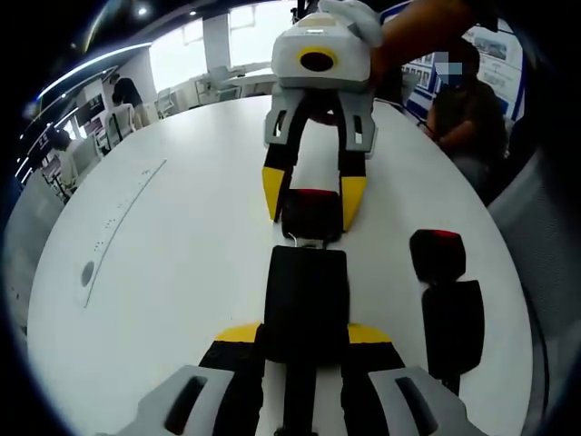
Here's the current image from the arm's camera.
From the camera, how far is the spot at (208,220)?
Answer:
186 mm
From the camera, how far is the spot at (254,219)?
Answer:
186 mm
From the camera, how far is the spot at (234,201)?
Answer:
203 mm
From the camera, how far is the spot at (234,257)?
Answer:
160 mm
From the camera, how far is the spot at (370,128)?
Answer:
138 mm
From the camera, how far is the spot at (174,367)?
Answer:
98 mm
